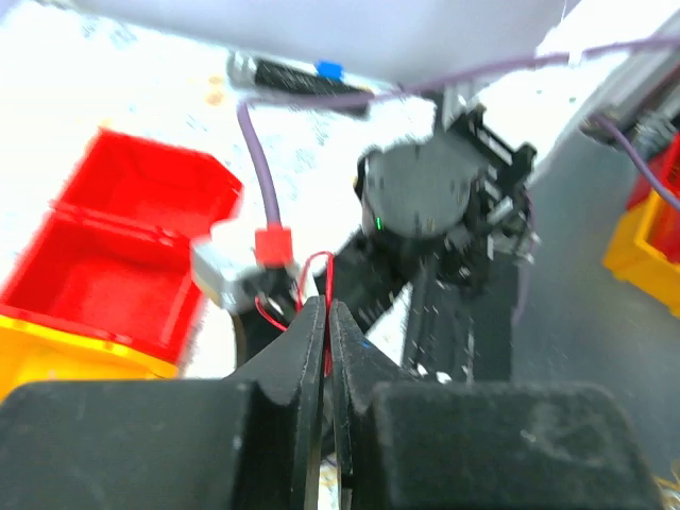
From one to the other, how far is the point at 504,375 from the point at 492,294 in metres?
0.107

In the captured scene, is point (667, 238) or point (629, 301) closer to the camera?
point (667, 238)

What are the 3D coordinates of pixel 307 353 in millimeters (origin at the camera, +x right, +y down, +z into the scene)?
(-5, 21, 94)

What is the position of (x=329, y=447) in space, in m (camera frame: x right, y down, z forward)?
(-0.001, 0.131, 0.287)

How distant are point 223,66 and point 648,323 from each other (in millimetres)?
743

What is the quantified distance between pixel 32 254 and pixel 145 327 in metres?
0.138

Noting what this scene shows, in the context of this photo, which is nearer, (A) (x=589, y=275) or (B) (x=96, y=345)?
(B) (x=96, y=345)

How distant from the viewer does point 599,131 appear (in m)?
0.696

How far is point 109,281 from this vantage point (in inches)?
19.72

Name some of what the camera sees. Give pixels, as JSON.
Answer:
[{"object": "red wire", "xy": [328, 278]}]

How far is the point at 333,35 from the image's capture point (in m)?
0.681

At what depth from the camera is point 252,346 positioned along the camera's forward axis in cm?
30.3

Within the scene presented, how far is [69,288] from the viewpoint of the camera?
0.490 m

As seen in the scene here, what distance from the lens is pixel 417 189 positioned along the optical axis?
22.0 cm

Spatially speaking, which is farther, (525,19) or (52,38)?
(52,38)

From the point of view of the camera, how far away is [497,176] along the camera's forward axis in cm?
29.1

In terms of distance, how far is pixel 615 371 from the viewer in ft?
1.756

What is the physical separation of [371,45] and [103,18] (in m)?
0.450
